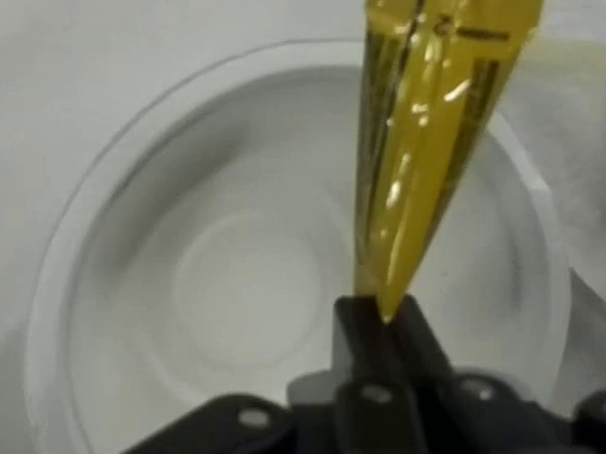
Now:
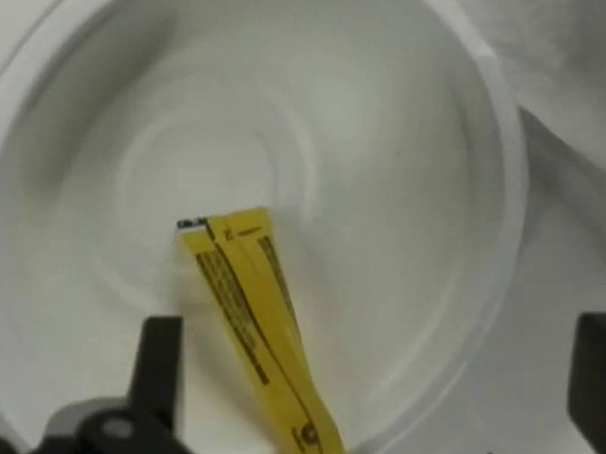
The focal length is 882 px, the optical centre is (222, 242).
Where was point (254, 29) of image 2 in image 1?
[322, 150]
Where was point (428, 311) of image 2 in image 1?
hidden
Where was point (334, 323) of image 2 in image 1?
hidden
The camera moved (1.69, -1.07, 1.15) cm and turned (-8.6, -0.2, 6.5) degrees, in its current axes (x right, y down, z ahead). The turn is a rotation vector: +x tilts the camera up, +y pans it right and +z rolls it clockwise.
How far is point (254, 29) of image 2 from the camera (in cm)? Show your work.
In image 1: (322, 150)
Lens distortion: small
With the camera's turn undone = (322, 150) rotated by (8.6, 0.2, -6.5) degrees = (309, 2)
Parallax in x = 309 - 254 = 55 px
Pixels from centre = 309 - 222 = 87 px
Depth = (focal length × move right - pixels from centre × move ahead) / parallax = (882 × 1.69 - 87 × 1.15) / 55 = (1490.58 - 100.05) / 55 = 1390.53 / 55 = 25.3 cm
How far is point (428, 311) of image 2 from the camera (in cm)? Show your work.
In image 1: hidden, so can't triangulate
Depth by eye ≈ 26.0 cm
